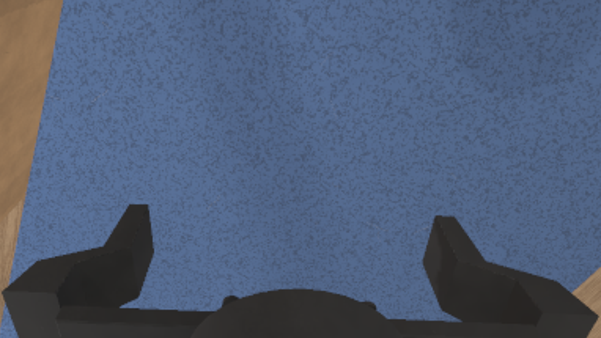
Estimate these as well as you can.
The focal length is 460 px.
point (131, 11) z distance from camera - 13.1 in
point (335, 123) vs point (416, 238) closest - point (335, 123)
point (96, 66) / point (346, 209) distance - 9.6 in
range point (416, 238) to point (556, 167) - 5.0 in
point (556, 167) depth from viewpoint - 15.9 in
